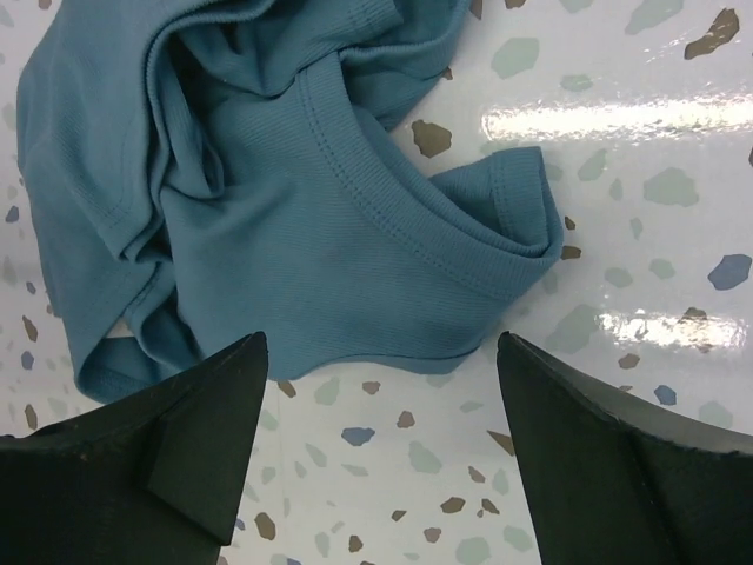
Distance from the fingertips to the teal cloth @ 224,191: 11.3 cm.
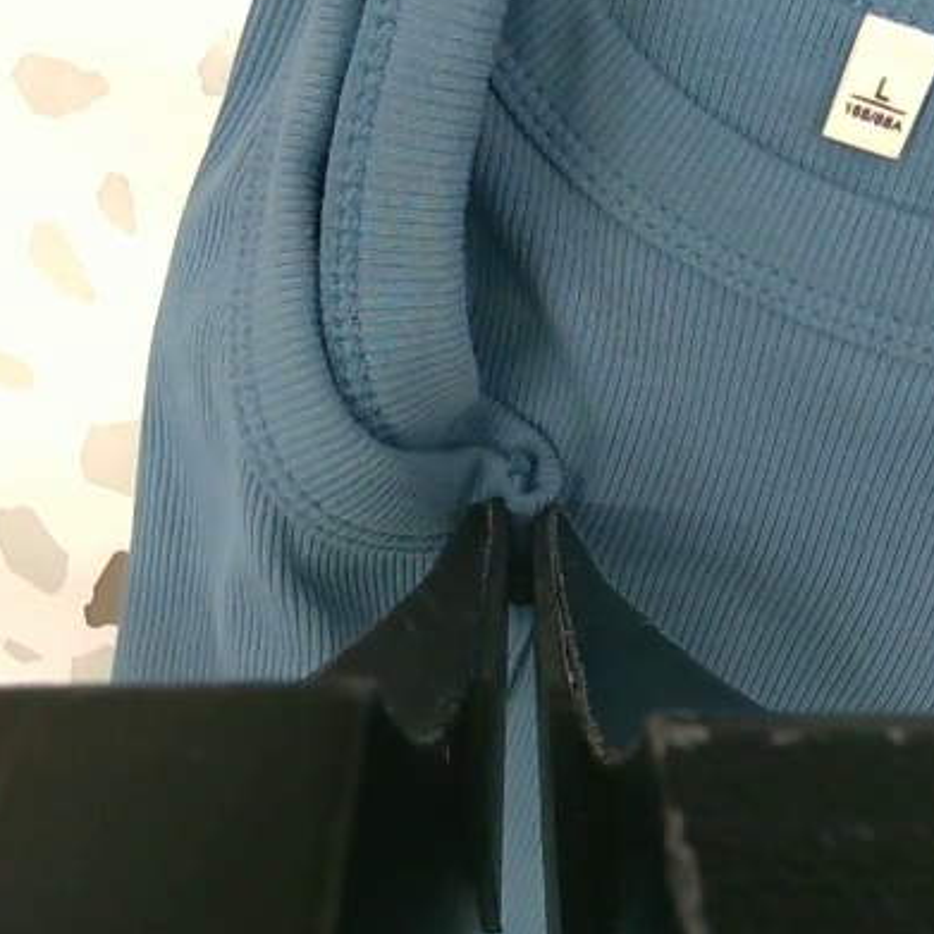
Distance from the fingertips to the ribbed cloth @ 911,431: 6.1 cm.
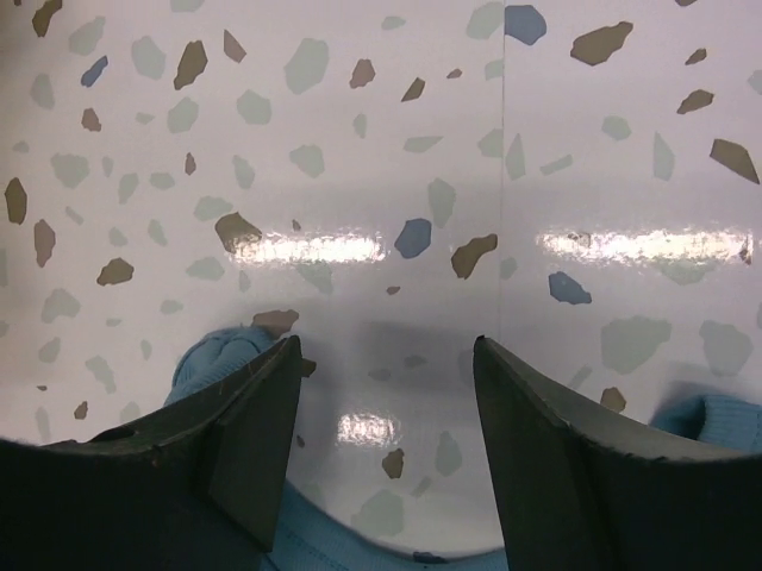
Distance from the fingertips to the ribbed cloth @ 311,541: 9.6 cm.
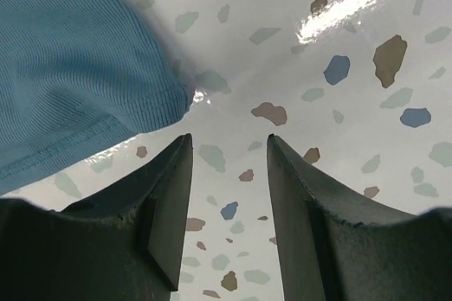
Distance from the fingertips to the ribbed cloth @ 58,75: 9.9 cm.
